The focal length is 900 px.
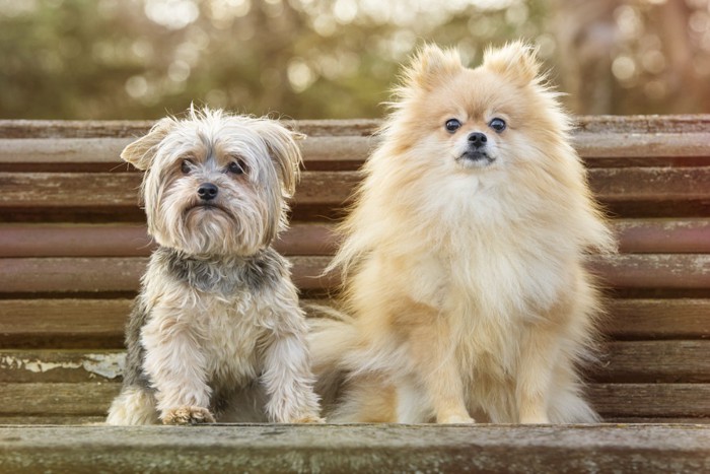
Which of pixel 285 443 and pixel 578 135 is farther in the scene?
pixel 578 135

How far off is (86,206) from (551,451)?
86.1 inches

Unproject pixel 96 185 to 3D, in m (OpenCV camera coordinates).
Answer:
(-0.99, -0.20, 3.44)

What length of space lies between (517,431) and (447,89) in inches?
52.2

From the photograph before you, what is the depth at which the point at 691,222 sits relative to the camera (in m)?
3.37

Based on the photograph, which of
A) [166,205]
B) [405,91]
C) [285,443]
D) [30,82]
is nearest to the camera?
[285,443]

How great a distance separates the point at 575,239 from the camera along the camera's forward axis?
114 inches

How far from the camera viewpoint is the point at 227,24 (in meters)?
10.7

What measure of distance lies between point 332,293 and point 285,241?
0.27 metres

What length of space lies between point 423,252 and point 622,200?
1.04 m

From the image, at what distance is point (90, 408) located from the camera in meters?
3.25

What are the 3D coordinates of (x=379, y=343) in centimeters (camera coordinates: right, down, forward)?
(8, 35, 296)

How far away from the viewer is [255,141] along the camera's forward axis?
2.80 meters

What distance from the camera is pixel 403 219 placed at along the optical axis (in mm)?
2908

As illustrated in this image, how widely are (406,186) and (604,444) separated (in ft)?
4.08

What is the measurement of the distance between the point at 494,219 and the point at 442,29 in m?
7.61

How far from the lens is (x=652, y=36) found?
1095 cm

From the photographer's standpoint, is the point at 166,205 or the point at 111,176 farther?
the point at 111,176

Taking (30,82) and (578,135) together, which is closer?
(578,135)

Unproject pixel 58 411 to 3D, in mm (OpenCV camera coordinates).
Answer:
(-1067, 627, 3236)

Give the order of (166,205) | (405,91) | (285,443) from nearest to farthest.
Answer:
(285,443), (166,205), (405,91)

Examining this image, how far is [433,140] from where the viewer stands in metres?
2.94

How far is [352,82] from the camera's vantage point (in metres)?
10.1
